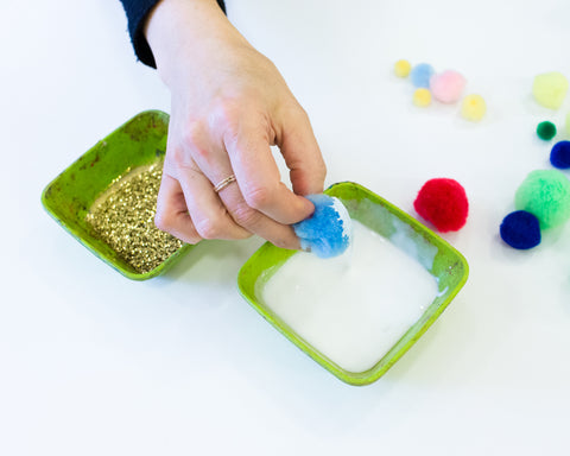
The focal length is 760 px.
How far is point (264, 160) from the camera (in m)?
0.43
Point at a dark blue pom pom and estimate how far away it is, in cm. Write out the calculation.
Location: (520, 229)
Edge pixels: (504, 219), (539, 242)
Span in the image = sqrt((539 - 504)^2 + (242 - 219)^2) = 42 px
Real span: about 2.9 cm
Distance from the camera = focal length * real span / span in the image = 760 * 2.9 / 42 = 52.5 cm
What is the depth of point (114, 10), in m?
0.69
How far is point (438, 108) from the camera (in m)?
0.60
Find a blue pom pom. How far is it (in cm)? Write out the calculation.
Location: (324, 227)
Edge pixels: (321, 257), (329, 196)
Span in the image = sqrt((329 - 321)^2 + (257 - 196)^2) = 62 px
Real span: about 3.8 cm
Distance from the camera = focal length * real span / span in the image = 760 * 3.8 / 62 = 46.6 cm
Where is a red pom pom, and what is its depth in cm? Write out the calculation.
Location: (443, 204)
Edge pixels: (424, 185), (463, 225)
Span in the image = sqrt((463 - 424)^2 + (225 - 185)^2) = 56 px
Real span: about 3.8 cm
Distance from the camera = focal length * real span / span in the image = 760 * 3.8 / 56 = 51.6 cm
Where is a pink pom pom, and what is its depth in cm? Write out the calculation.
Location: (447, 86)
Edge pixels: (431, 90), (464, 82)
Span in the image = sqrt((464 - 431)^2 + (90 - 82)^2) = 34 px
Real span: about 2.7 cm
Distance from the camera = focal length * real span / span in the image = 760 * 2.7 / 34 = 60.4 cm
